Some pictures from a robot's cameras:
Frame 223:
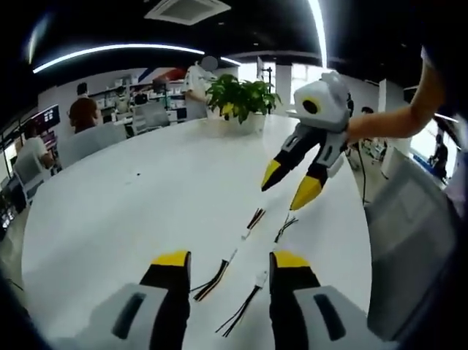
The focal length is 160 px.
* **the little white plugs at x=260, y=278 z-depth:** 17 cm
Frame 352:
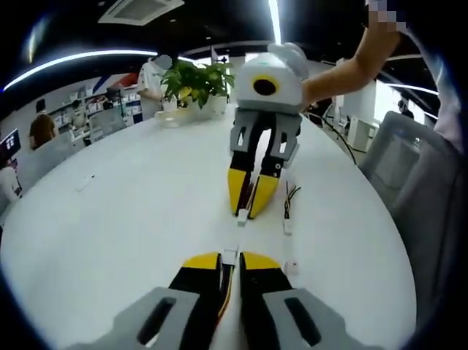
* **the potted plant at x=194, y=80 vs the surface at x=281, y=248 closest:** the surface at x=281, y=248
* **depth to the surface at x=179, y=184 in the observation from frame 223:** 36 cm
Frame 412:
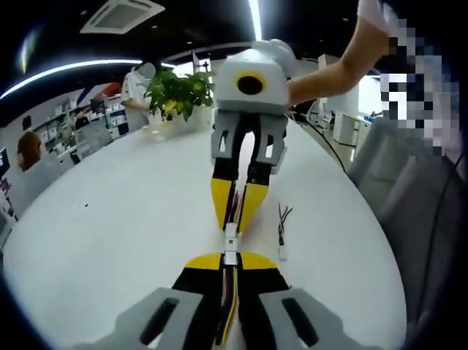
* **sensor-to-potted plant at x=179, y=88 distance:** 55 cm
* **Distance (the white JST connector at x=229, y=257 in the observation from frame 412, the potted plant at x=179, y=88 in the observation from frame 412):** 67 cm
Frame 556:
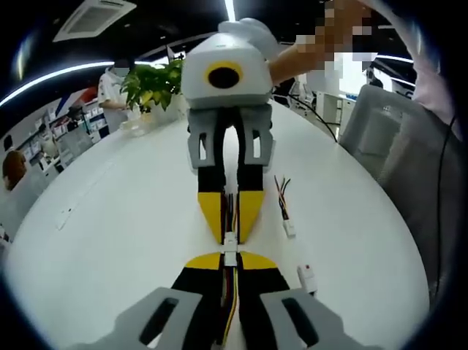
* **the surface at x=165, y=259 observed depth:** 12 cm
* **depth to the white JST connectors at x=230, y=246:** 13 cm
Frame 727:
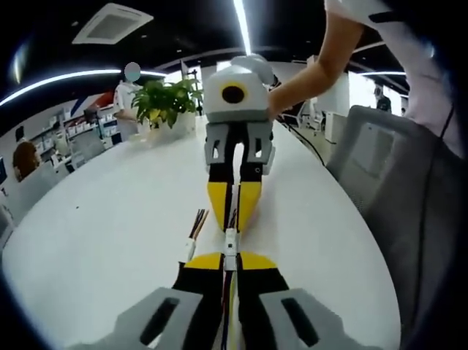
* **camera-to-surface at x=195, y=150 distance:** 49 cm
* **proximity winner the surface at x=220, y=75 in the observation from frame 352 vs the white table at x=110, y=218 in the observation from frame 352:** the white table at x=110, y=218 in the observation from frame 352
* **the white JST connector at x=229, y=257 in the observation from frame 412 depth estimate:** 11 cm
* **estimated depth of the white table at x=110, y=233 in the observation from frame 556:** 15 cm
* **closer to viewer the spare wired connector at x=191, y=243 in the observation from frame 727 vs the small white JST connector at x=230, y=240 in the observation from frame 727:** the small white JST connector
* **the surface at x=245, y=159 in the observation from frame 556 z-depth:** 13 cm
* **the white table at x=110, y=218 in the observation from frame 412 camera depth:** 21 cm
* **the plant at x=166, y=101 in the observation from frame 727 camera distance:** 58 cm
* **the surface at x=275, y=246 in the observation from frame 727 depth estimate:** 16 cm
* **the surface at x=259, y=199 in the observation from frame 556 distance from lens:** 13 cm
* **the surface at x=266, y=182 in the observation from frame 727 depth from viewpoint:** 28 cm
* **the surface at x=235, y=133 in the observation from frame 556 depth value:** 38 cm
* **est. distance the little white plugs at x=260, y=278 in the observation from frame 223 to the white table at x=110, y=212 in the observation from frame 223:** 32 cm
